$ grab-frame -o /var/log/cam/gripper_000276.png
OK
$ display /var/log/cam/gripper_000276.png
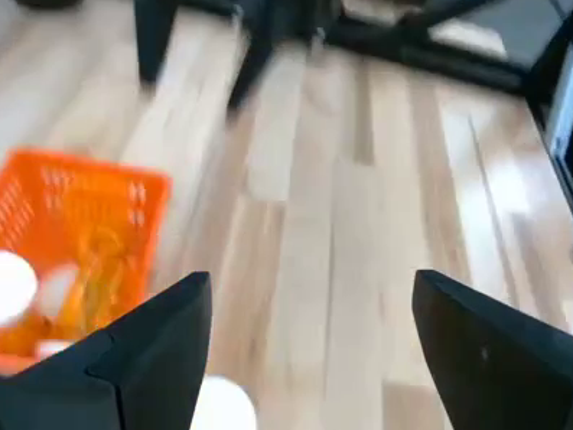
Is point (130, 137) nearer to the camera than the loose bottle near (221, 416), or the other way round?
loose bottle near (221, 416)

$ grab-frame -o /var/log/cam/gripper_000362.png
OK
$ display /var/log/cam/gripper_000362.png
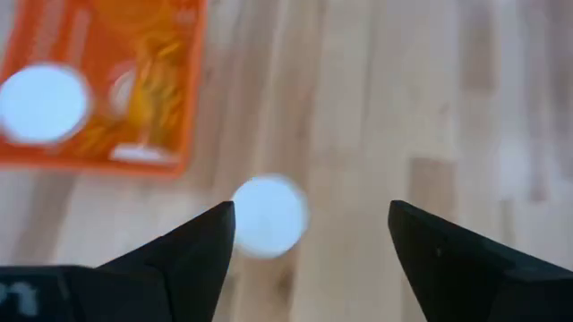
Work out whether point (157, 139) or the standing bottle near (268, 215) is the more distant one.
point (157, 139)

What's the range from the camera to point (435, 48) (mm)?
282

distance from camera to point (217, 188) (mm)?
228

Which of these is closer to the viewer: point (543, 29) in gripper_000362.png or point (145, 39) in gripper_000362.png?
point (145, 39) in gripper_000362.png

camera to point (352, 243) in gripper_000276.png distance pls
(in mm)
418

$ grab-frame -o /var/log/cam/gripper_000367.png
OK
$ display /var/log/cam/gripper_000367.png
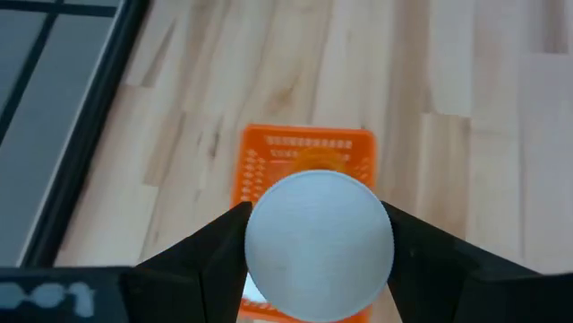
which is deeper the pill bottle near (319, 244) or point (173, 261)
pill bottle near (319, 244)

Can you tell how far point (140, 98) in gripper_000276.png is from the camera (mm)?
471

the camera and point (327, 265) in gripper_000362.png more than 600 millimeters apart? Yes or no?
no

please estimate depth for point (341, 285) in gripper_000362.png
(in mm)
225

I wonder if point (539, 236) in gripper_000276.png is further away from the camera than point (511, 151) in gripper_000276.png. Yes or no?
no

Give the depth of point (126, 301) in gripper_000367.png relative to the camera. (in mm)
37

